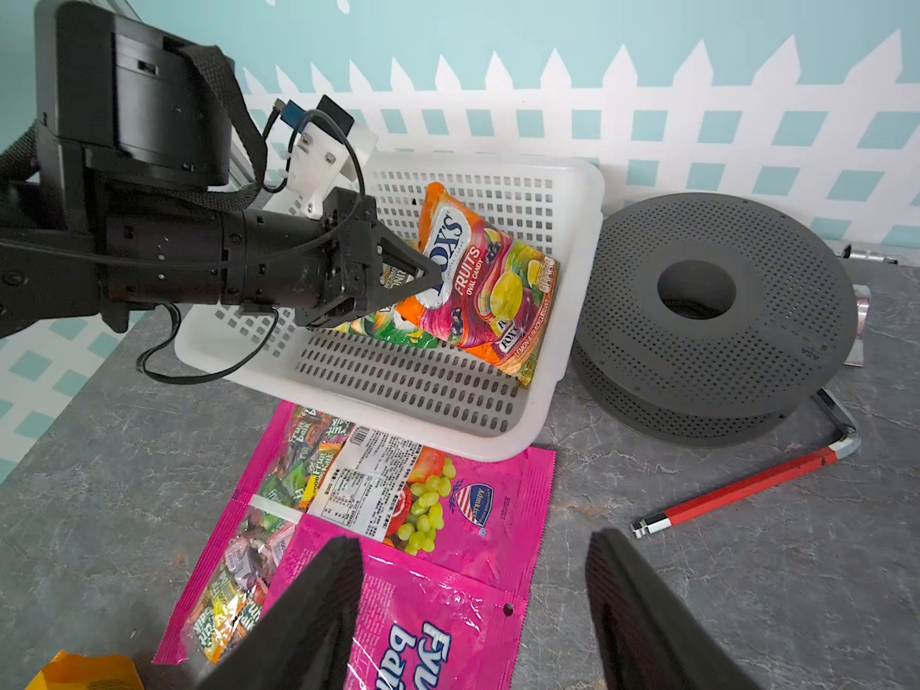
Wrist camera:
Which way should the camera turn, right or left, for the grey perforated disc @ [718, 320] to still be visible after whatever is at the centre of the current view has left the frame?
Right
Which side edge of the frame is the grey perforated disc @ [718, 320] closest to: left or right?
Right
